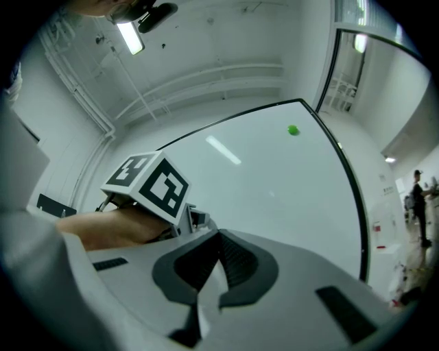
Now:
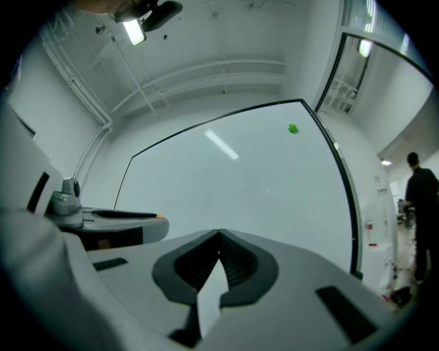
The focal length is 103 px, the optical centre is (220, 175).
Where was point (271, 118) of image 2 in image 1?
[272, 120]
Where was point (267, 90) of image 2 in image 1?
[267, 94]
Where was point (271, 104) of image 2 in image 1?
[270, 106]
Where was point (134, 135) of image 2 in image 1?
[137, 142]
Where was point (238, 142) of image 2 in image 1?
[239, 146]
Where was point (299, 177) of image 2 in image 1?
[303, 180]
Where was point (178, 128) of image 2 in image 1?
[180, 135]
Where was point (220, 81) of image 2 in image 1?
[219, 87]
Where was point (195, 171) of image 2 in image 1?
[196, 177]
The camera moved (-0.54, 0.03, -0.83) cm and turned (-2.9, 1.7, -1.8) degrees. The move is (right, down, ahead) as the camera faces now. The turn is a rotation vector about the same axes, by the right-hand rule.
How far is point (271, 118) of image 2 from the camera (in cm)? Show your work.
Same point in image 1: (272, 120)
Lens distortion: too large to triangulate
Estimated depth ≈ 30.9 cm
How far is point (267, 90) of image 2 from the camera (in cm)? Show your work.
Same point in image 1: (267, 94)
Lens distortion: too large to triangulate
Estimated depth ≈ 163.7 cm
